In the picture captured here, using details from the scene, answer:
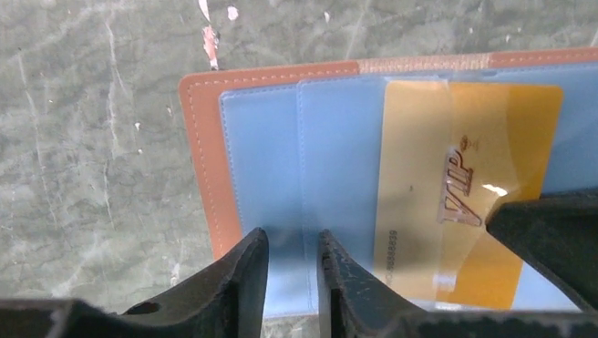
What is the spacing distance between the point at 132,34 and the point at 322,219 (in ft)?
0.30

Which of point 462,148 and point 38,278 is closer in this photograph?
point 462,148

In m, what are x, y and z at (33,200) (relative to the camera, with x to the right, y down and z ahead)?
(-0.104, 0.013, 0.154)

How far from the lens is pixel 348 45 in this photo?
0.13m

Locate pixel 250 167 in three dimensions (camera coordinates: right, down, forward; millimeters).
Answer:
(-18, -1, 145)

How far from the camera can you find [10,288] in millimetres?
169

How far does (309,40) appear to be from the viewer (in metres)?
0.13

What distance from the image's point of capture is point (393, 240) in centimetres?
15.1

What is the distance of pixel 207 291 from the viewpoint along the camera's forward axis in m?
0.09

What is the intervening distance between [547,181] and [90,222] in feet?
0.58

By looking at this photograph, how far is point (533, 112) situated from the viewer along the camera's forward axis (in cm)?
13.3

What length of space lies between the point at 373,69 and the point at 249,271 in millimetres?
78

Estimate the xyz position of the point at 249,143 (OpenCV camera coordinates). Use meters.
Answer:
(-0.018, -0.009, 0.142)

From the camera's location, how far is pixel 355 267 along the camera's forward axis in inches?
4.01

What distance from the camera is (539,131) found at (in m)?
0.14

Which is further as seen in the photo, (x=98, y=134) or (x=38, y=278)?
(x=38, y=278)

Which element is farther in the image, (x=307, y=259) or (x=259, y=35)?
(x=307, y=259)

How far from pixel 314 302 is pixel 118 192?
91mm

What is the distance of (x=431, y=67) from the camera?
134mm

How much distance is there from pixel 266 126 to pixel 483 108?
2.93 inches

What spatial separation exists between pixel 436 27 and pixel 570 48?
4.6cm
